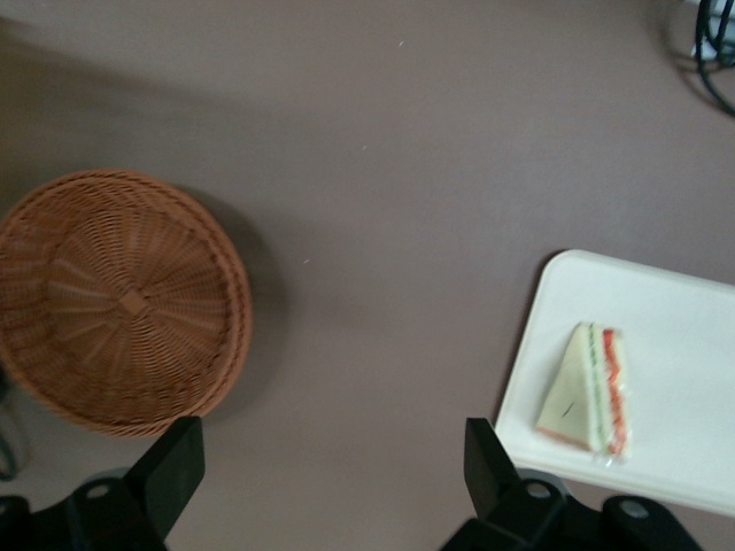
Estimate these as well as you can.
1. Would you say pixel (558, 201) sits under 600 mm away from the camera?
yep
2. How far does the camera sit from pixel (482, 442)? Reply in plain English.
Roughly 127 mm from the viewpoint.
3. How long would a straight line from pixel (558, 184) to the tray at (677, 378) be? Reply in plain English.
Estimated: 269 mm.
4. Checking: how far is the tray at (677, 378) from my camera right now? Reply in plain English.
516 mm from the camera.
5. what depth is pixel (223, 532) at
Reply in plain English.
572 mm from the camera.
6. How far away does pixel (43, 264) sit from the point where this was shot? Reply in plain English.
Roughly 502 mm from the viewpoint.
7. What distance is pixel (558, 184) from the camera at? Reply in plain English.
Close to 486 mm.
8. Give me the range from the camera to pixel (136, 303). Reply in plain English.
Roughly 508 mm from the viewpoint.
